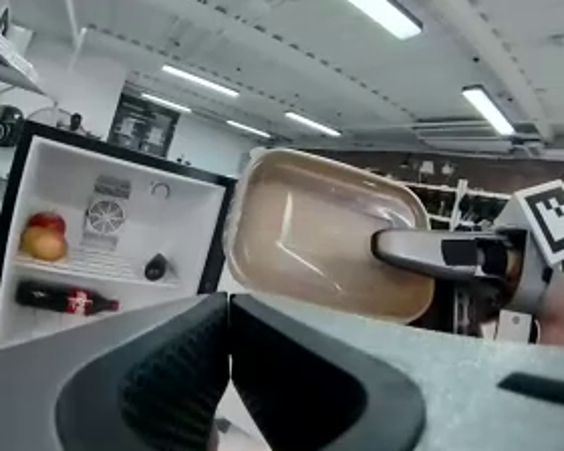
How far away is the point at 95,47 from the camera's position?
11.836ft

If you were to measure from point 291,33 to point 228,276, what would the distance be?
3.092 meters

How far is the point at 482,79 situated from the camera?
2795 mm

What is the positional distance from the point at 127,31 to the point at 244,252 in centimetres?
460.4

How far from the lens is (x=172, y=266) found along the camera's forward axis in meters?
0.732

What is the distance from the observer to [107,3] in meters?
2.542

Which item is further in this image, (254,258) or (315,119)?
(315,119)

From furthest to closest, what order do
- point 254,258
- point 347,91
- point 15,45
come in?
point 347,91 → point 15,45 → point 254,258

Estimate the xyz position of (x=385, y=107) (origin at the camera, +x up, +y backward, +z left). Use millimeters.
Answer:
(1617, -4126, -1537)

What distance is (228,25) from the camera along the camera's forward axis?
8.777 feet

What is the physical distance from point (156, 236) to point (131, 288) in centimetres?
14.9

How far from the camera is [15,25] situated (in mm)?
1286

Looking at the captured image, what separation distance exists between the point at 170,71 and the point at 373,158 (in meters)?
3.566

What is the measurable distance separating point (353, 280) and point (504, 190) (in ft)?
15.371

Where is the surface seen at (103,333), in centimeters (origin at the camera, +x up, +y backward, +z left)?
(-3.3, -7.8, 4.9)

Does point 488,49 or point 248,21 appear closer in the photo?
point 488,49

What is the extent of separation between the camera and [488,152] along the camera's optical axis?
405.8 cm

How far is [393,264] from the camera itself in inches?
9.27

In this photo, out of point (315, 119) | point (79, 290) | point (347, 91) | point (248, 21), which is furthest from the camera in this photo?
point (315, 119)

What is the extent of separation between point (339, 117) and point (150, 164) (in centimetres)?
478.7

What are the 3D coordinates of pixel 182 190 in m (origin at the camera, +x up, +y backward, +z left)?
(0.084, -0.745, 0.252)

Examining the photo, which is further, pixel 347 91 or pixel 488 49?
pixel 347 91

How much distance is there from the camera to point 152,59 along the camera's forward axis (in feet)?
12.599
